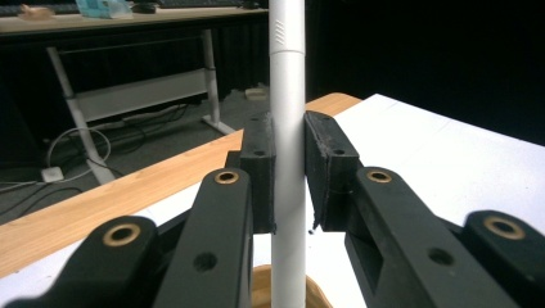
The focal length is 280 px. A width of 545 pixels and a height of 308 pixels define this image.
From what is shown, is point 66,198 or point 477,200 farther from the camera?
point 66,198

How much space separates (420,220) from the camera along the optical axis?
6.1 cm

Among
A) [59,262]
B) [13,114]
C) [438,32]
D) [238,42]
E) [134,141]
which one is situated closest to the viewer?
[59,262]

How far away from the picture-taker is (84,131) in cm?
137.8

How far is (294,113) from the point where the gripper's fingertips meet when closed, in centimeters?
1.3

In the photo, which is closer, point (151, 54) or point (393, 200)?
point (393, 200)

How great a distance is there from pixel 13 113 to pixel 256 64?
65.89 inches

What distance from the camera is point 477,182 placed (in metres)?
0.348

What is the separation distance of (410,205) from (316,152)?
0.115ft

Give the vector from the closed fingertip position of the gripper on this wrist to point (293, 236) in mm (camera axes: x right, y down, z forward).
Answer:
(4, 38, 5)

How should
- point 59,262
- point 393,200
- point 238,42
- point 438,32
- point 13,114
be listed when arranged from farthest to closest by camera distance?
point 238,42 > point 13,114 > point 438,32 > point 59,262 > point 393,200

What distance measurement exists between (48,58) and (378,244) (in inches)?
61.47

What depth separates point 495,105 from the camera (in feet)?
2.144

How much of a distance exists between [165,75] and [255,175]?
1672 mm

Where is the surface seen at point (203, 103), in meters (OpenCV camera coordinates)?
(-0.550, -0.407, 2.220)

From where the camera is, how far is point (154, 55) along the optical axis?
4.876 feet

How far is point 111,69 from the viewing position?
4.488ft

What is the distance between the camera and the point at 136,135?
1798 millimetres

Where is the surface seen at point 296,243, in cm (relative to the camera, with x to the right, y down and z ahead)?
(1.0, 3.6, 11.4)

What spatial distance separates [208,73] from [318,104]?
1.297 metres

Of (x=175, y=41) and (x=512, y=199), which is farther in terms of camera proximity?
(x=175, y=41)

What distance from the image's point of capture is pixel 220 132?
1895 millimetres

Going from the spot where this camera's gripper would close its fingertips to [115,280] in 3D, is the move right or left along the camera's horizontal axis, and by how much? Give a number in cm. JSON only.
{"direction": "left", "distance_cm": 3.3}

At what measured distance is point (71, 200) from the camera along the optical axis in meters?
0.327

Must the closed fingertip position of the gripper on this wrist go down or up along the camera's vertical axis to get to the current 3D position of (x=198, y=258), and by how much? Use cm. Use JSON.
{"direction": "down", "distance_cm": 2.4}

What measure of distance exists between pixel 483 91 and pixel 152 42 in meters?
1.448

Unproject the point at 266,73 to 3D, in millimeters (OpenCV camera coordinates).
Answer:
(-56, -734, 2535)
